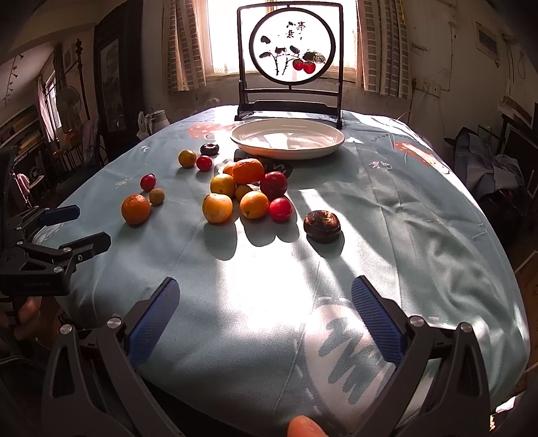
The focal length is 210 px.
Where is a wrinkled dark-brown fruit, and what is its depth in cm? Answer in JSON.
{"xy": [322, 225], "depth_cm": 22.2}
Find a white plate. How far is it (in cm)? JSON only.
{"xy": [277, 138], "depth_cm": 47.2}
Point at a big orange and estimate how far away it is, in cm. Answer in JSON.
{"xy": [135, 207], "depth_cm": 25.0}
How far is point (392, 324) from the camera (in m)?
0.065
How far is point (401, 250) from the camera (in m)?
0.202
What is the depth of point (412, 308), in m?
0.147
